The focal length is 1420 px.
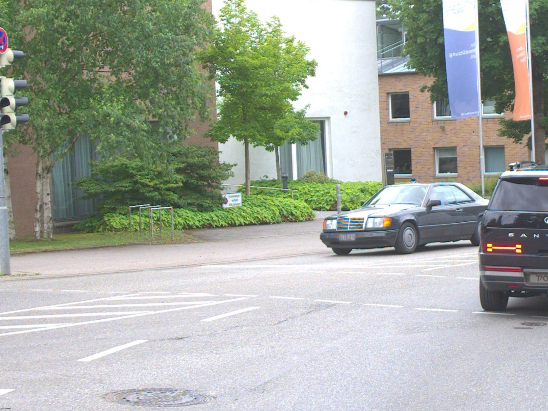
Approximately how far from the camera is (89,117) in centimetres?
2973

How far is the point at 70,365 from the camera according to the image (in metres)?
12.2

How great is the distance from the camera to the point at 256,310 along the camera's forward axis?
657 inches

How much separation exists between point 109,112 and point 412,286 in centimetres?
1126

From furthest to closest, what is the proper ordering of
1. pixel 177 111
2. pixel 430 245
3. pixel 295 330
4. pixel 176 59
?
pixel 177 111
pixel 176 59
pixel 430 245
pixel 295 330

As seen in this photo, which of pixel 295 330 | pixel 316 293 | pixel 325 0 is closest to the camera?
pixel 295 330

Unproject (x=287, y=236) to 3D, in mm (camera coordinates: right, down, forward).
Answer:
(330, 737, 34224)

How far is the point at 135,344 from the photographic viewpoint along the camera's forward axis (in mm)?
13818

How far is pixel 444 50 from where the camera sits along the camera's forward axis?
164 ft

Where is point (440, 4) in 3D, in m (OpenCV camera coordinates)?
(5.74, -6.87, 48.75)

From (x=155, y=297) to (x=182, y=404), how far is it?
828 cm

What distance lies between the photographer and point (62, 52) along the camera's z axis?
2896 cm

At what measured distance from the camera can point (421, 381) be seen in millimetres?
11446

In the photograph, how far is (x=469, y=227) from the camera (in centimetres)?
2821

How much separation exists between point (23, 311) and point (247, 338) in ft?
13.4

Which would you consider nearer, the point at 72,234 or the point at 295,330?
the point at 295,330

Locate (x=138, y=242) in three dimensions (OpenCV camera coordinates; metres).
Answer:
(-2.89, 0.79, 30.35)

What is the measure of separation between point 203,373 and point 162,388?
762mm

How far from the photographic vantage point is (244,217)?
37240mm

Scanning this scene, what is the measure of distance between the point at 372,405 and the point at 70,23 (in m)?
19.6

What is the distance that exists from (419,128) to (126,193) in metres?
41.8

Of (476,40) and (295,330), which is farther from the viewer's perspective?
(476,40)
